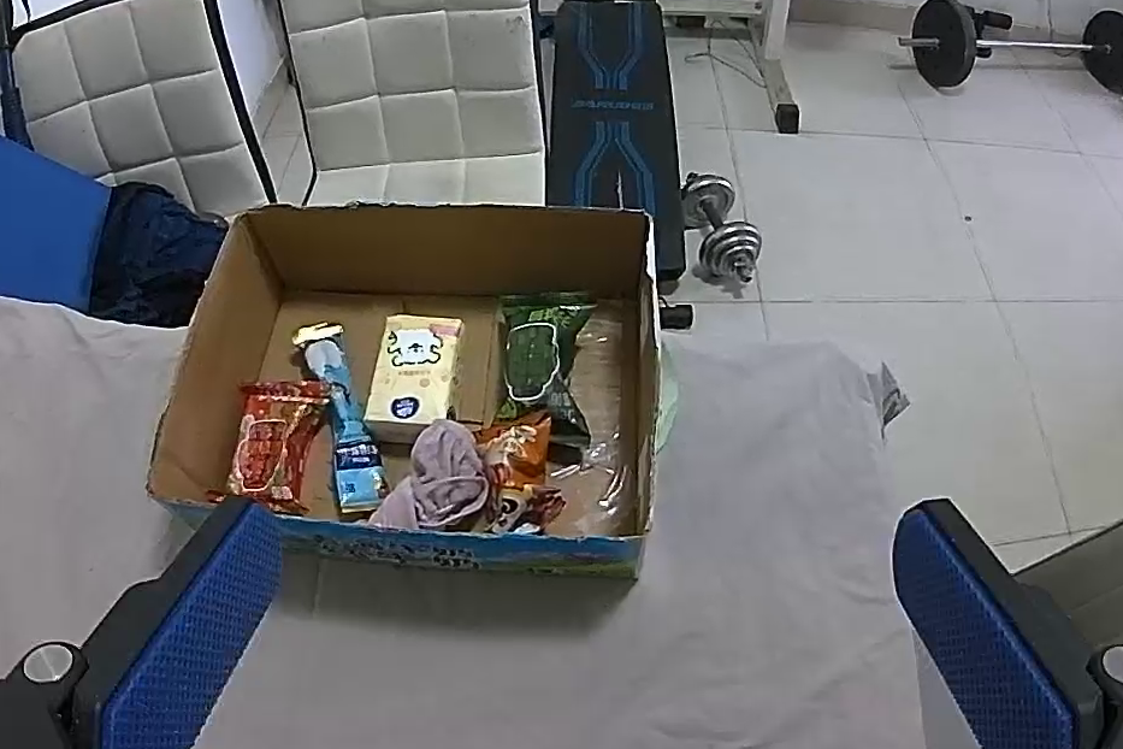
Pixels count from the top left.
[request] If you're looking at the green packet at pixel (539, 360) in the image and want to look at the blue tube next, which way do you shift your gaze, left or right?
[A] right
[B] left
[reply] B
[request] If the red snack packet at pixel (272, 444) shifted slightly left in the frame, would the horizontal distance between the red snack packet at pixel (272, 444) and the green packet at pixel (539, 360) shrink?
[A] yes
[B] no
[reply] B
